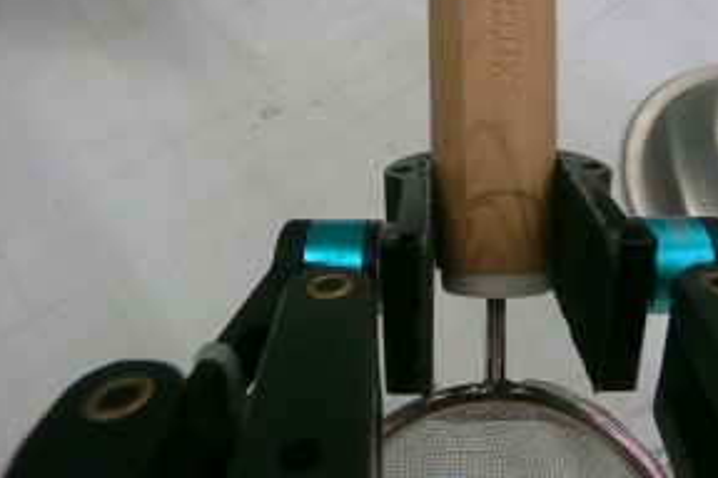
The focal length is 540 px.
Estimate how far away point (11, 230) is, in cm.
20.6
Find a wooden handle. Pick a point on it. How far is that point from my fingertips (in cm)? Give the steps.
Where the fingertips would meet: at (478, 210), depth ≈ 11.2 cm
Wooden handle: at (492, 33), depth ≈ 9.0 cm
Forward = object depth − fingertip depth = 9.0 − 11.2 = -2.2 cm
Right of the fingertips ≈ 0.1 cm
Down from the fingertips ≈ -3.1 cm
Distance = √(forward² + right² + down²) = √((-2.2)² + 0.1² + (-3.1)²) = 3.8 cm
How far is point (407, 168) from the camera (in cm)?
9.7
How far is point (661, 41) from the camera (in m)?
0.273
